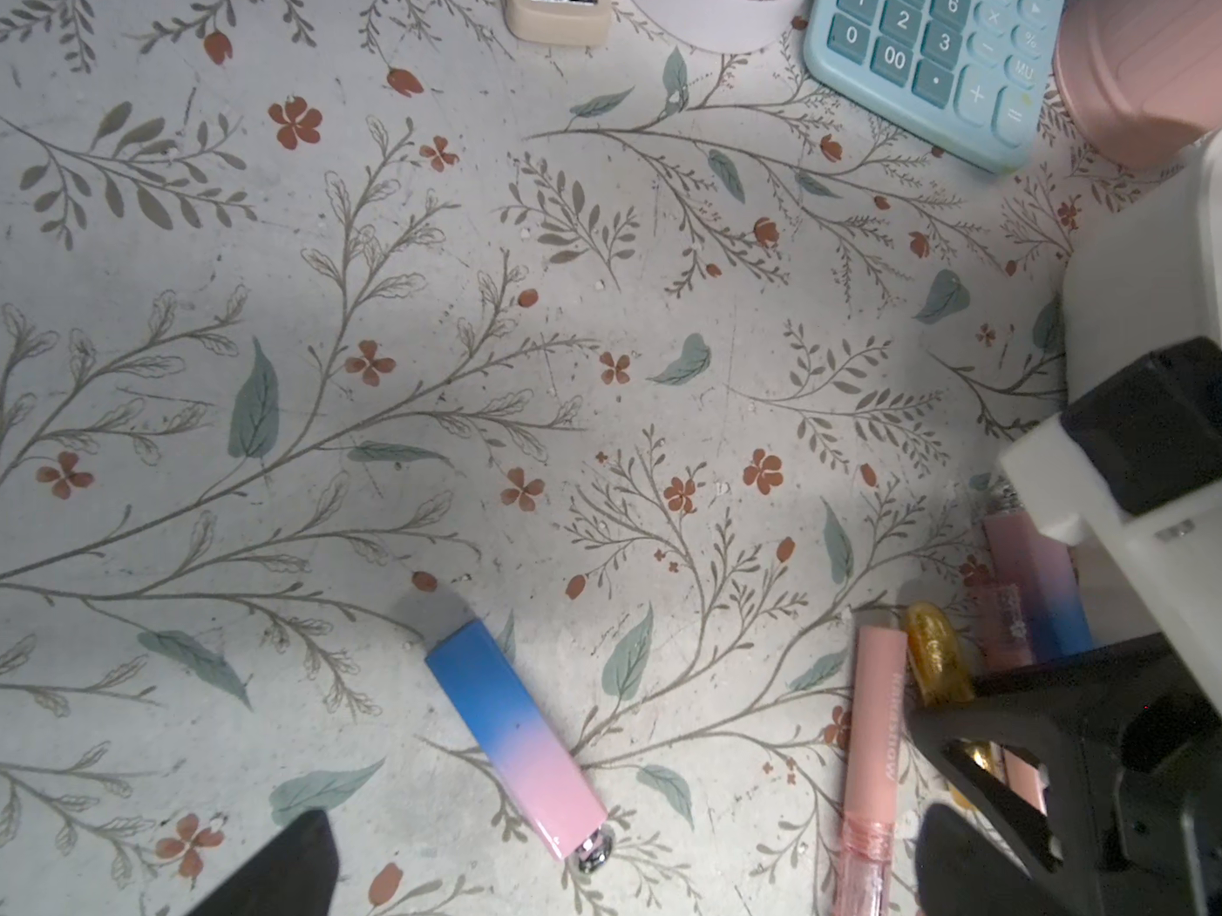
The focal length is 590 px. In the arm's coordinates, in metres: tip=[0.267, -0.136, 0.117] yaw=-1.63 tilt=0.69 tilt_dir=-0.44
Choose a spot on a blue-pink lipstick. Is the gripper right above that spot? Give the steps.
Blue-pink lipstick: at (514, 737)
Going straight down, the gripper lands at: (540, 735)
Gap right in the image: about -0.008 m
Gap up in the image: about 0.001 m
Image right, in the arm's axes = (cos(yaw), sin(yaw)) = (cos(-1.63), sin(-1.63)) = (-0.059, -0.998)
Image up, in the arm's axes = (-sin(yaw), cos(yaw)) = (0.998, -0.059)
Move = gap right * image right + gap up * image up = -0.008 * (-0.059, -0.998) + 0.001 * (0.998, -0.059) = (0.001, 0.008) m
Goal = tip + move = (0.267, -0.136) + (0.001, 0.008) = (0.268, -0.128) m
Distance to move = sqrt(0.001^2 + 0.008^2) = 0.008 m
Lined up (within 0.02 m)? 0.008 < 0.02, so yes
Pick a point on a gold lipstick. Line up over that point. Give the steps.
Gold lipstick: at (931, 651)
Going straight down, the gripper lands at: (540, 735)
Gap right in the image: about 0.146 m
Gap up in the image: about 0.019 m
Image right, in the arm's axes = (cos(yaw), sin(yaw)) = (cos(-1.63), sin(-1.63)) = (-0.059, -0.998)
Image up, in the arm's axes = (-sin(yaw), cos(yaw)) = (0.998, -0.059)
Move = gap right * image right + gap up * image up = 0.146 * (-0.059, -0.998) + 0.019 * (0.998, -0.059) = (0.010, -0.147) m
Goal = tip + move = (0.267, -0.136) + (0.010, -0.147) = (0.277, -0.283) m
Distance to move = sqrt(0.010^2 + (-0.147)^2) = 0.147 m
Lined up before the move (within 0.02 m)? 0.147 >= 0.02, so no
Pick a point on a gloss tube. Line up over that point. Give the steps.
Gloss tube: at (872, 788)
Going straight down, the gripper lands at: (540, 735)
Gap right in the image: about 0.120 m
Gap up in the image: about -0.025 m
Image right, in the arm's axes = (cos(yaw), sin(yaw)) = (cos(-1.63), sin(-1.63)) = (-0.059, -0.998)
Image up, in the arm's axes = (-sin(yaw), cos(yaw)) = (0.998, -0.059)
Move = gap right * image right + gap up * image up = 0.120 * (-0.059, -0.998) + (-0.025) * (0.998, -0.059) = (-0.032, -0.118) m
Goal = tip + move = (0.267, -0.136) + (-0.032, -0.118) = (0.235, -0.254) m
Distance to move = sqrt((-0.032)^2 + (-0.118)^2) = 0.122 m
Lined up before the move (within 0.02 m)? 0.122 >= 0.02, so no
